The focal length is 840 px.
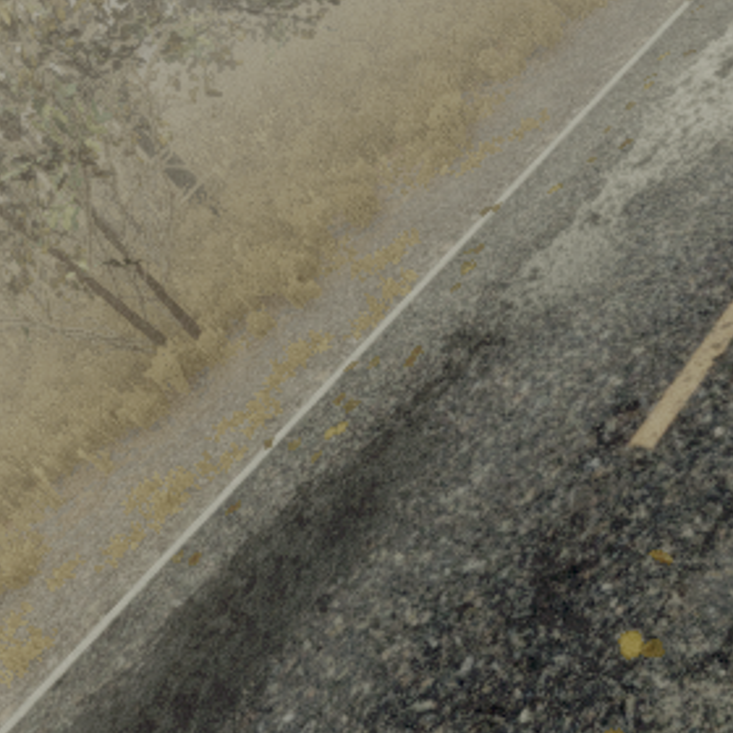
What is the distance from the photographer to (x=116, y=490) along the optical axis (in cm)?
892

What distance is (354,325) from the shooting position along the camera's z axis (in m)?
8.78

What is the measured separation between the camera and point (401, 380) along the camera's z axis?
7090 mm

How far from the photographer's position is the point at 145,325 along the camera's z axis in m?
10.3

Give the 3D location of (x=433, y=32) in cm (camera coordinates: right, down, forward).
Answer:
(135, -592, 1659)

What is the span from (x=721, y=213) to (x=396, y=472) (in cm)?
314

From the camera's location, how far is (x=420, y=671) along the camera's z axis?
440cm

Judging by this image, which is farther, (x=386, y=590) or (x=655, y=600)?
(x=386, y=590)

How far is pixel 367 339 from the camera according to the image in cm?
817

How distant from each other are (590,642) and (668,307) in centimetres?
274

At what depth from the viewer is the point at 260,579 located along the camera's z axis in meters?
5.95

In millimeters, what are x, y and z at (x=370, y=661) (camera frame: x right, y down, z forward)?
(26, 1716, 4672)

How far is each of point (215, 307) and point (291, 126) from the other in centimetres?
649

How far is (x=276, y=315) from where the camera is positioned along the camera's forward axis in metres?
10.3

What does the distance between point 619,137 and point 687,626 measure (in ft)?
19.5

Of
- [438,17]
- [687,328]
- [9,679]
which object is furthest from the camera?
[438,17]

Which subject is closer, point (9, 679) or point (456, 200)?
point (9, 679)

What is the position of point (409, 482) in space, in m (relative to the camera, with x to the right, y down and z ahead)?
(0.32, 0.84, 5.84)

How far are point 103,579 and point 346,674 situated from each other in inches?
146

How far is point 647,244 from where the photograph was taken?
21.6ft

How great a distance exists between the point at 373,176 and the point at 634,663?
30.1 feet

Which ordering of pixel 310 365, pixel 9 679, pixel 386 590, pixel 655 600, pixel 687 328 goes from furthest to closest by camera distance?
pixel 310 365 → pixel 9 679 → pixel 687 328 → pixel 386 590 → pixel 655 600

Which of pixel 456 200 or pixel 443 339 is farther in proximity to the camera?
pixel 456 200
